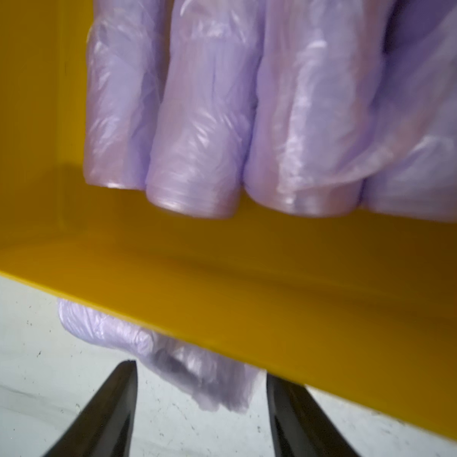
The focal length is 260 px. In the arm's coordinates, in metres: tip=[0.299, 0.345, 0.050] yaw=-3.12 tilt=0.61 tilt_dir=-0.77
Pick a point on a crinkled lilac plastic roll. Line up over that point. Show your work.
Crinkled lilac plastic roll: pixel (124, 53)
Where the gripper would land: (203, 374)
Offset right in the picture ≈ -0.029 m
Offset up in the picture ≈ 0.111 m
Picture right, in the arm's axes = (cos(yaw), sin(yaw)) = (cos(-3.12), sin(-3.12)) = (-1.000, -0.022)
Picture up, in the arm's axes = (-sin(yaw), cos(yaw)) = (0.022, -1.000)
Move = offset right * picture right + offset up * picture up = -0.029 * (-1.000, -0.022) + 0.111 * (0.022, -1.000) = (0.031, -0.110) m
New position = tip + move = (0.299, 0.345) + (0.031, -0.110) = (0.330, 0.235) m
Distance to move = sqrt(0.031^2 + (-0.110)^2) = 0.114 m
Lined up before moving (within 0.02 m)? 0.114 >= 0.02, so no
